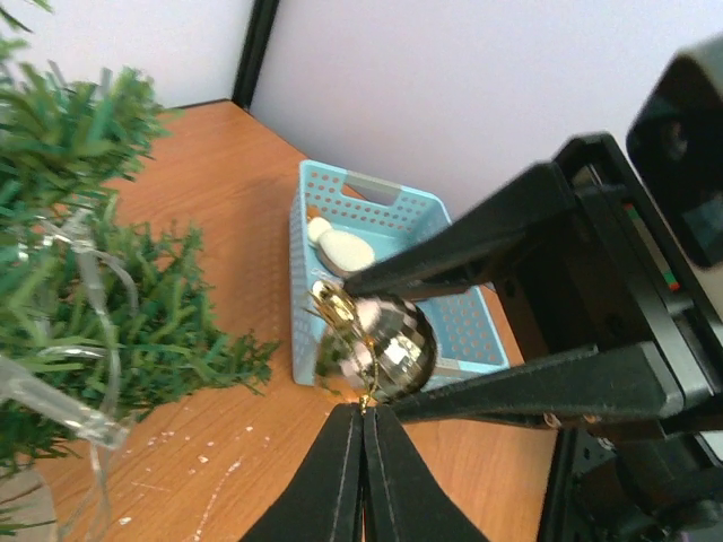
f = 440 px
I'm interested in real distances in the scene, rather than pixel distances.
Euclidean pixel [271, 232]–pixel [157, 79]: 12.6 inches
pixel [271, 232] z distance from camera: 22.5 inches
Euclidean pixel [468, 303]–pixel [112, 373]: 17.2 inches
pixel [104, 401] observed depth: 5.1 inches
estimated depth of pixel [313, 435]: 15.7 inches
Distance (pixel [104, 401], pixel [577, 462]): 19.9 inches
pixel [112, 373] depth (from camera): 5.1 inches
